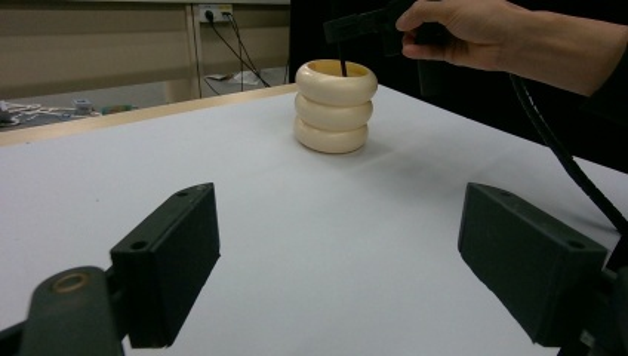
| the cream holder near 332,100 width across | 10 cm |
| depth to the cream holder near 332,100 | 37 cm |
